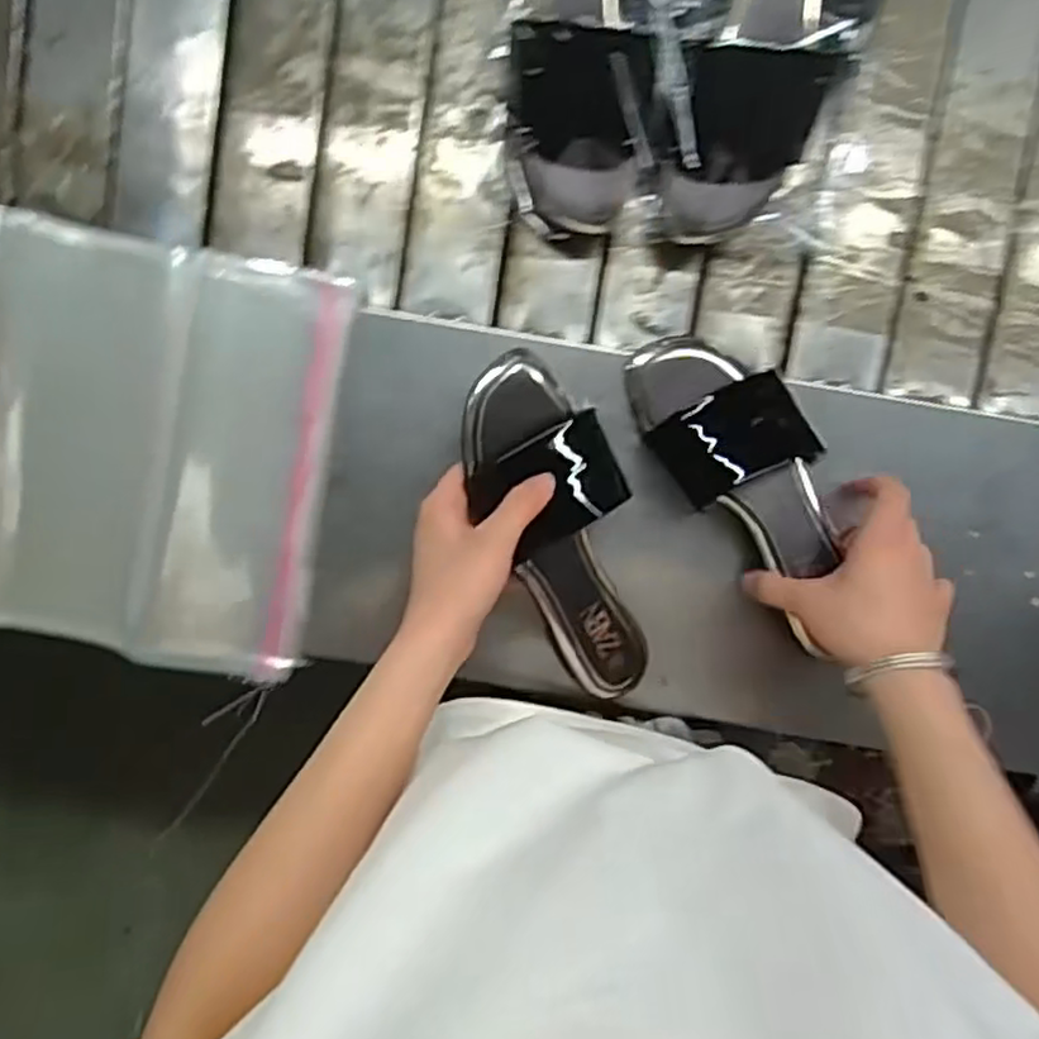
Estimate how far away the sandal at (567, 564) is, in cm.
51.2
